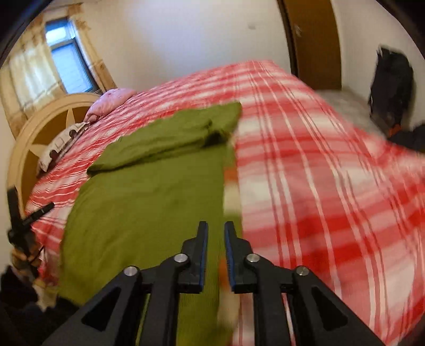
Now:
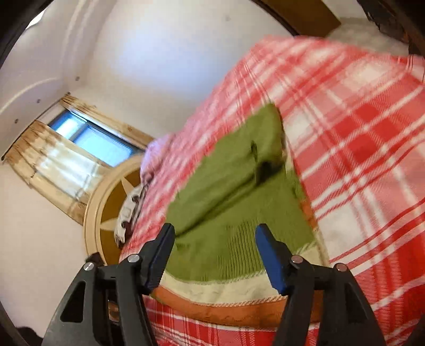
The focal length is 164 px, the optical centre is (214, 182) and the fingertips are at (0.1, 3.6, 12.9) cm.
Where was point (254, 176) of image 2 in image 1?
[202, 140]
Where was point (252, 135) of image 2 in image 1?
[212, 116]
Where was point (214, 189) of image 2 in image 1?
[161, 141]
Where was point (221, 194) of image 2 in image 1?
[167, 146]
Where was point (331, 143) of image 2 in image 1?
[269, 145]
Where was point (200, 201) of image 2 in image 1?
[145, 146]
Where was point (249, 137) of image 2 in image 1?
[208, 117]
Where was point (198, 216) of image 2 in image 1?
[137, 158]
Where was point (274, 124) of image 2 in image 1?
[234, 116]
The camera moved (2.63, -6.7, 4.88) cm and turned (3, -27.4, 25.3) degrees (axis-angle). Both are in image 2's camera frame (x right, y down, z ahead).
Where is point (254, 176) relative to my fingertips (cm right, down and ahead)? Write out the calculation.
In image 1: (202, 140)
Lens distortion: small
Without the rotation = (202, 140) rotated by (-3, 27.4, -25.3) degrees = (265, 139)
Shift in y = 139 - 176 = -37 px
Pixels from centre = 139 - 182 = -43 px
Depth = (focal length * move down - pixels from centre * move ahead) / shift = (164 * (-6.7) - (-43) * 4.88) / (-37) = (-1098.8 - (-209.84)) / (-37) = -888.96 / (-37) = 24.0 cm
Right of the camera: about 6.1 cm
Down from the camera: about -1.0 cm
From the fingertips = (right, down, depth) - fingertips = (6.1, -1.0, 24.0) - (0.1, 3.6, 12.9) = (6.0, -4.6, 11.1) cm
Is that point where the fingertips would close? no
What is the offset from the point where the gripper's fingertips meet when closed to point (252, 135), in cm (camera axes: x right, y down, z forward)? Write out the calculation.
In image 1: (212, 116)
Lens distortion: small
Without the rotation = (212, 116) rotated by (-3, 27.4, -25.3) degrees = (263, 111)
Shift in y = 111 - 135 = -24 px
Pixels from centre = 111 - 182 = -71 px
Depth = (focal length * move down - pixels from centre * move ahead) / shift = (164 * (-6.7) - (-71) * 4.88) / (-24) = (-1098.8 - (-346.48)) / (-24) = -752.32 / (-24) = 31.3 cm
Right of the camera: about 7.7 cm
Down from the camera: about -9.7 cm
From the fingertips = (right, down, depth) - fingertips = (7.7, -9.7, 31.3) - (0.1, 3.6, 12.9) = (7.6, -13.3, 18.4) cm
Is that point where the fingertips would close? no
